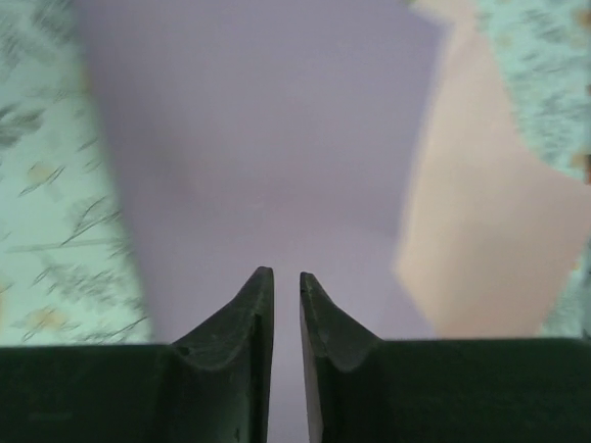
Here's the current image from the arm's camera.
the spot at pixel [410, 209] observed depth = 0.37 m.
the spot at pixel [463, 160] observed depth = 0.42 m.
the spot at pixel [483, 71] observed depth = 0.44 m.
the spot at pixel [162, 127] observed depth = 0.24 m.
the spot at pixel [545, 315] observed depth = 0.53 m.
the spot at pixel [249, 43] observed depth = 0.27 m.
